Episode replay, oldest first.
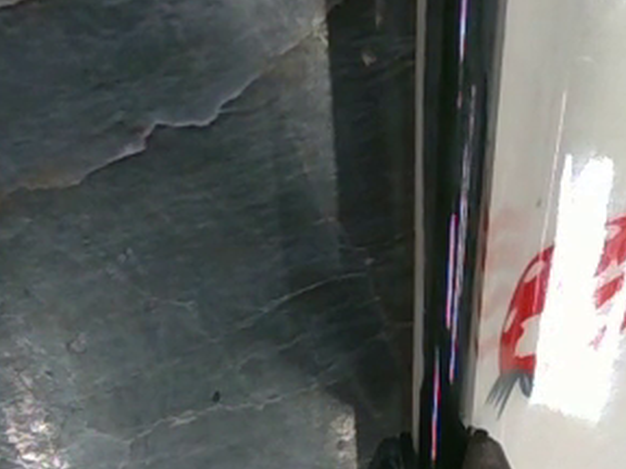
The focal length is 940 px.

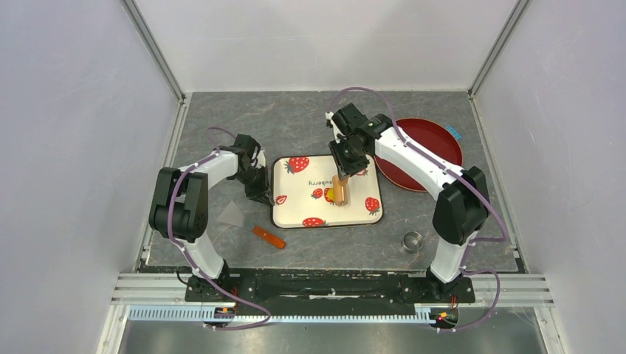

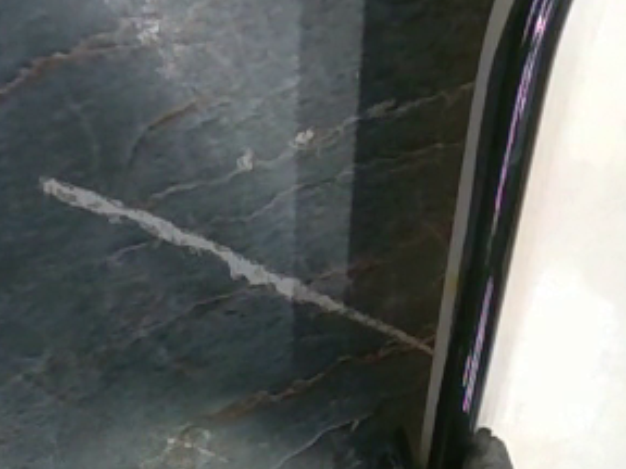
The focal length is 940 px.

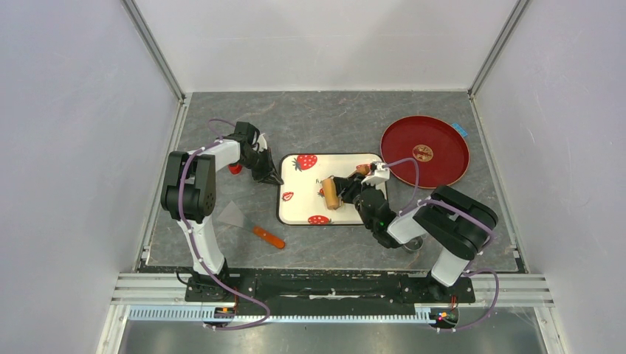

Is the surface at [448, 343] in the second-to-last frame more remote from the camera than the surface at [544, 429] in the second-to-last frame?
No.

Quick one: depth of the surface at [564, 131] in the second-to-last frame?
It's roughly 12.3 centimeters from the lens.

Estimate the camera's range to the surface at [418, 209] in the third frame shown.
Approximately 12.4 centimeters.

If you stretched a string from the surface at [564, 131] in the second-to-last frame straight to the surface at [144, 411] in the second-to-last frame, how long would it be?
~6.5 centimeters

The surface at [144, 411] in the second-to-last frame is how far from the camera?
About 12.1 centimeters.

